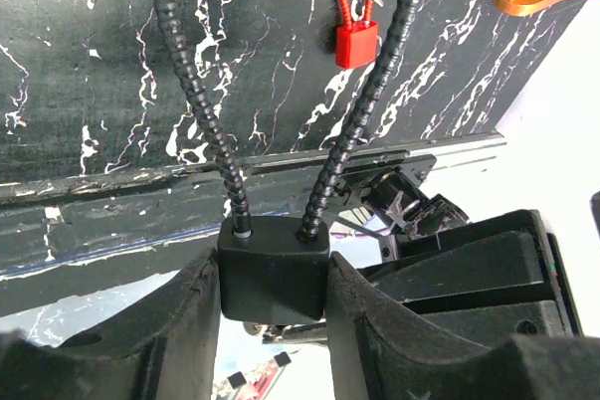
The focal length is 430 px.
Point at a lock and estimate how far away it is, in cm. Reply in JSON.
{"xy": [358, 39], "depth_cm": 34.1}
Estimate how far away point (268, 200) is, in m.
0.469
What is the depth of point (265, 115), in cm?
37.3
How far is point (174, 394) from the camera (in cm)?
7.3
